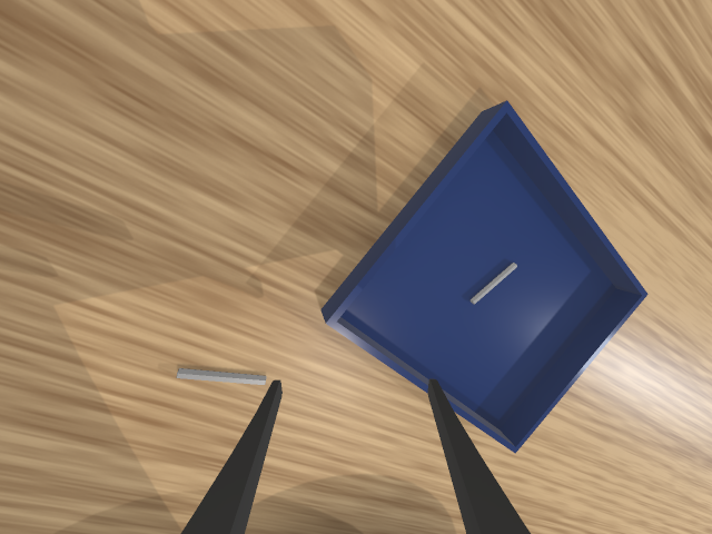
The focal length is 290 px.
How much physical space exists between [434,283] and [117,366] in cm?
14.8

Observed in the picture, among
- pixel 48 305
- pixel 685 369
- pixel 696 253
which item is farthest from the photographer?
pixel 685 369

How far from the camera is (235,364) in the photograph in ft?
0.445

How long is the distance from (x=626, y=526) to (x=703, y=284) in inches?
8.63

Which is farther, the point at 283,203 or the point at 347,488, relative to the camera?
the point at 347,488

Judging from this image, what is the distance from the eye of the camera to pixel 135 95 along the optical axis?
105 millimetres

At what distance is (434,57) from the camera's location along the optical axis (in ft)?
0.419

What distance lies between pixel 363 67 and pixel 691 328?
0.958ft

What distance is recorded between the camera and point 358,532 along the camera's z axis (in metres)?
0.178

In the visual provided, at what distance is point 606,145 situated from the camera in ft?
0.526

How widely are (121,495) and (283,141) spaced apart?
17.8cm

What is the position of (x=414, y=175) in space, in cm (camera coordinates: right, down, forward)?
(2.8, -4.3, 13.7)

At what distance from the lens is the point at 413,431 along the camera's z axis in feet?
0.560

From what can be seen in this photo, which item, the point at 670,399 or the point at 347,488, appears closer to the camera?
the point at 347,488

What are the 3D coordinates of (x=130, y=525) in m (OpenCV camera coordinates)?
(-0.109, 0.125, 0.140)

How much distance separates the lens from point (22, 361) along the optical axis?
11.4 centimetres

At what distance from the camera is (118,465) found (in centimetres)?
13.3
